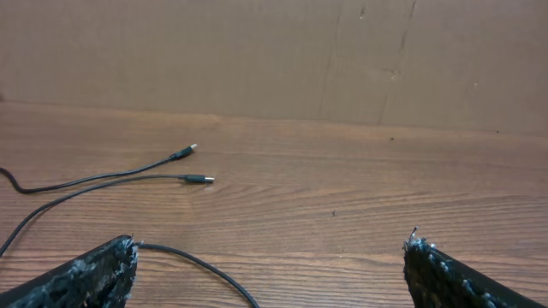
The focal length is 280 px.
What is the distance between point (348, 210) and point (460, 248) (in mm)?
139

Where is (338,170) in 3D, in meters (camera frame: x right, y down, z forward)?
(0.106, 0.026, 0.461)

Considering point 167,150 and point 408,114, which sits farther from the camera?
point 408,114

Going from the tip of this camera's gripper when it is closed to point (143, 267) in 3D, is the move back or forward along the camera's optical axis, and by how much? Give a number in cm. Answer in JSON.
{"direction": "forward", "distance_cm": 18.0}

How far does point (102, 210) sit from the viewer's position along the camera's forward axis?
0.335m

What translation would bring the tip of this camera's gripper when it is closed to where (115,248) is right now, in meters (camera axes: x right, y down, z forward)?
(-0.047, -0.005, -0.012)

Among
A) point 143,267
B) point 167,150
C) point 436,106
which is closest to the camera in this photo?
point 143,267

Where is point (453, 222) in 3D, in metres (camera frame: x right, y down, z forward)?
(0.243, 0.093, 0.375)

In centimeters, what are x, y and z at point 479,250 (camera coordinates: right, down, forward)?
(25.1, 11.7, 33.6)

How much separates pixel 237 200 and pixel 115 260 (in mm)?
293

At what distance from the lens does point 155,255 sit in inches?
11.35

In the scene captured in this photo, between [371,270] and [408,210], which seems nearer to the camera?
[371,270]

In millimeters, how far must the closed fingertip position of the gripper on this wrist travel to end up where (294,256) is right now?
224

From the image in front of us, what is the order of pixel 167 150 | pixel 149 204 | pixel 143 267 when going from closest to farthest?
pixel 143 267 < pixel 149 204 < pixel 167 150

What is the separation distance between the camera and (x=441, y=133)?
25.31 inches

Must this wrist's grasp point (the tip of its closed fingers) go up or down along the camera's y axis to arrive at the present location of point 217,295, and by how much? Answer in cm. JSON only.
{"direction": "down", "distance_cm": 9.8}

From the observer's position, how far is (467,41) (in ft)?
1.892

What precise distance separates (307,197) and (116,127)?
1.254ft

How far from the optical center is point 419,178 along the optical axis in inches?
18.32

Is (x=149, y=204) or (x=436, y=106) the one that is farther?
(x=436, y=106)

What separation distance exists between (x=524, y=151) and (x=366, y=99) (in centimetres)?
35.3

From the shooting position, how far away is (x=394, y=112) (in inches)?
25.29

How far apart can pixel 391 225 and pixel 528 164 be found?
1.308 feet

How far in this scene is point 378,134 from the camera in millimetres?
601

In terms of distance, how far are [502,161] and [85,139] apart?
2.564ft

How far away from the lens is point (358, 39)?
1.844 feet

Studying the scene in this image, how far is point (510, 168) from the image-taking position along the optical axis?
521mm
